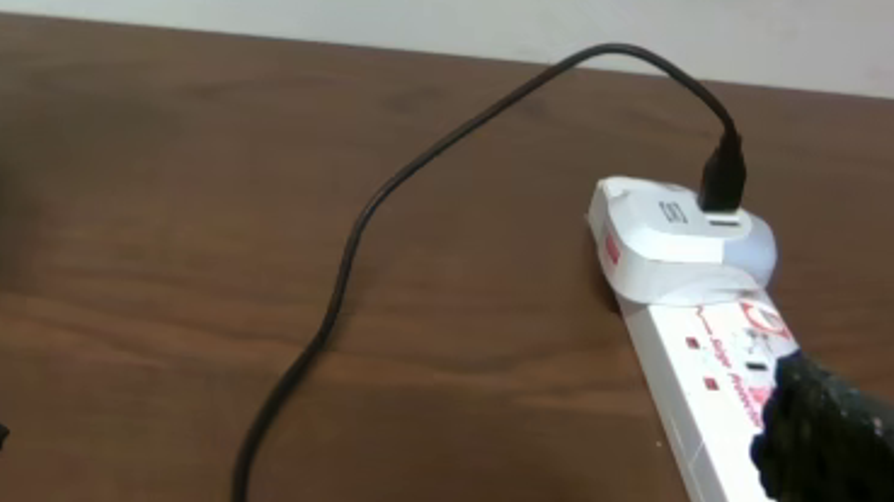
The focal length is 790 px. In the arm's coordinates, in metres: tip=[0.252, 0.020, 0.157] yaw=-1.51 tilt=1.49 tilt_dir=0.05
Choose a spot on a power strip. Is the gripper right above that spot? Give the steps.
Power strip: pixel (686, 260)
Where the gripper would land: below the picture
Gap right in the picture ≈ 0.153 m
Gap up in the picture ≈ 0.211 m
Picture right, in the arm's axes = (cos(yaw), sin(yaw)) = (cos(-1.51), sin(-1.51)) = (0.061, -0.998)
Picture up, in the arm's axes = (-sin(yaw), cos(yaw)) = (0.998, 0.061)
Move = gap right × picture right + gap up × picture up = 0.153 × (0.061, -0.998) + 0.211 × (0.998, 0.061) = (0.220, -0.140) m
Target = tip + move = (0.252, 0.020) + (0.220, -0.140) = (0.472, -0.120) m
Distance to move = √(0.220² + (-0.140)²) = 0.261 m
Lined up (within 0.02 m)? 0.261 ≥ 0.02, so no
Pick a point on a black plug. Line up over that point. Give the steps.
Black plug: pixel (725, 170)
Where the gripper would land: below the picture
Gap right in the picture ≈ 0.180 m
Gap up in the picture ≈ 0.252 m
Picture right, in the arm's axes = (cos(yaw), sin(yaw)) = (cos(-1.51), sin(-1.51)) = (0.061, -0.998)
Picture up, in the arm's axes = (-sin(yaw), cos(yaw)) = (0.998, 0.061)
Move = gap right × picture right + gap up × picture up = 0.180 × (0.061, -0.998) + 0.252 × (0.998, 0.061) = (0.262, -0.164) m
Target = tip + move = (0.252, 0.020) + (0.262, -0.164) = (0.514, -0.144) m
Distance to move = √(0.262² + (-0.164)²) = 0.309 m
Already lined up (within 0.02 m)? 0.309 ≥ 0.02, so no
